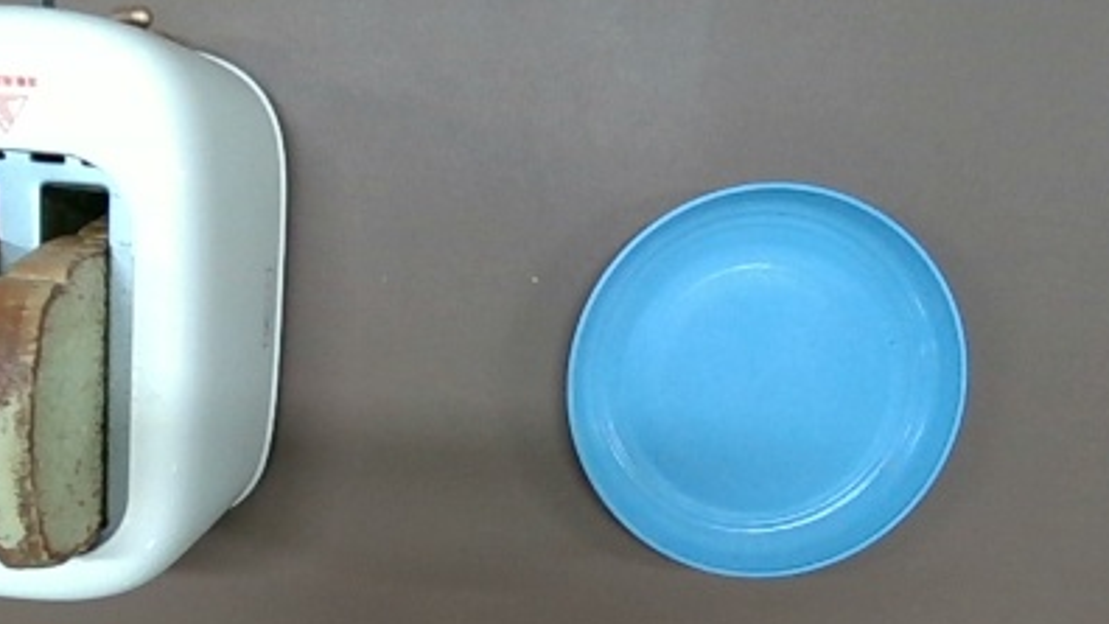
Q1. how wide would u say the blue plate is
In cm, please.
A1. 19.8

Q2. What distance separates the blue plate from the camera (cm)?
A2. 55.7

Q3. Please give distance of the blue plate at (771, 381) from the white toaster at (186, 306). In cm, please.
A3. 30.1

